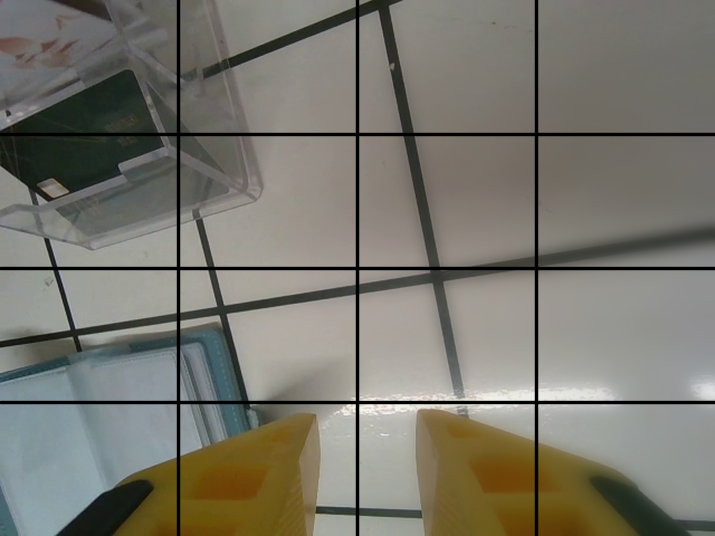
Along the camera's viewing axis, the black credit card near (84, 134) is 6.4 in out.
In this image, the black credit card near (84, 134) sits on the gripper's left.
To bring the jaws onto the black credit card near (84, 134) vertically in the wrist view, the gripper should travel 1.8 in up.
